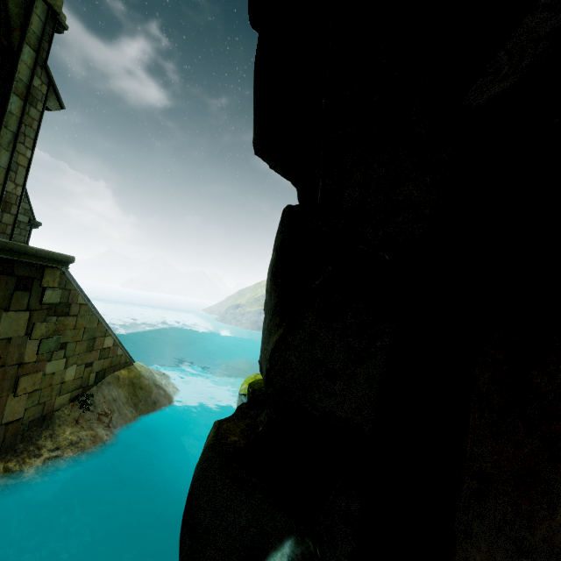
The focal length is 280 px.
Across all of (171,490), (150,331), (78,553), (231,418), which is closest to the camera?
(231,418)

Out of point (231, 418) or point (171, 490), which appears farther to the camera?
point (171, 490)

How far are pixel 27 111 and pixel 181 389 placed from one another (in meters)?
11.8

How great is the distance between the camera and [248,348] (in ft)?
141

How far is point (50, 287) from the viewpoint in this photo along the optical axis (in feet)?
22.9

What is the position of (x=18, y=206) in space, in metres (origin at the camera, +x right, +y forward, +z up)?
(-7.57, 8.12, 2.14)

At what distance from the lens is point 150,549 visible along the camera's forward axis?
5648 millimetres

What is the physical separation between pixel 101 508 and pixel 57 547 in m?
1.03

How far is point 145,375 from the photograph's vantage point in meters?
11.3

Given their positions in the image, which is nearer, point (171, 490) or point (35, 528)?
point (35, 528)

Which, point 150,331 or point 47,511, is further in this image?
point 150,331

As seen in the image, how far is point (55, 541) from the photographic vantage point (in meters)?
5.30

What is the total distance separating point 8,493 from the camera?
590 cm

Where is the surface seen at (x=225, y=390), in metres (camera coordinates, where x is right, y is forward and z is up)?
(-2.99, 15.32, -6.01)

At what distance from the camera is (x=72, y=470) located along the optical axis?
22.7ft

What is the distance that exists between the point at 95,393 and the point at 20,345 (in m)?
3.43

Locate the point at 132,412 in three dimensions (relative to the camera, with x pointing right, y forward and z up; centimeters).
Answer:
(-513, 975, -459)

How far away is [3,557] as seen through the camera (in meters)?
4.88

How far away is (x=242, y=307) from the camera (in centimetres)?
5619

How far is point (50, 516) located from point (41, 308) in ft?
14.6

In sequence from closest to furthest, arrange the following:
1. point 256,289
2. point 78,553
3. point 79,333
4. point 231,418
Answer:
1. point 231,418
2. point 78,553
3. point 79,333
4. point 256,289

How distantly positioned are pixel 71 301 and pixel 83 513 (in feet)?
16.4

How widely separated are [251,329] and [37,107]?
42.1 metres
